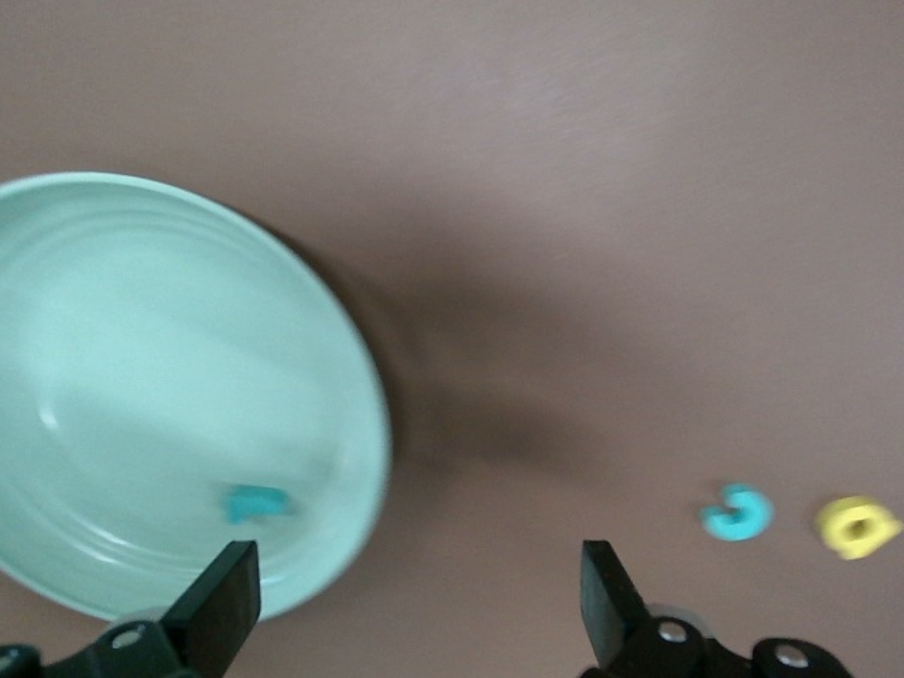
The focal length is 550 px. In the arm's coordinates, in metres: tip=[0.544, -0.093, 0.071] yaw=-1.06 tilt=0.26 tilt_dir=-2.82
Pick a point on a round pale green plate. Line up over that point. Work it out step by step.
Round pale green plate: pixel (184, 366)
Where the gripper would land: (441, 425)
Error right in the image ~ -0.108 m
Error up in the image ~ 0.030 m
Image right, in the arm's axes = (cos(yaw), sin(yaw)) = (cos(-1.06), sin(-1.06)) = (0.489, -0.872)
Image up, in the arm's axes = (-sin(yaw), cos(yaw)) = (0.872, 0.489)
Move = error right * image right + error up * image up = -0.108 * (0.489, -0.872) + 0.030 * (0.872, 0.489) = (-0.027, 0.109) m
Goal = tip + move = (0.544, -0.093) + (-0.027, 0.109) = (0.517, 0.016) m
Distance to move = sqrt((-0.027)**2 + 0.109**2) = 0.112 m
Lined up before moving (within 0.02 m)? 0.112 >= 0.02, so no
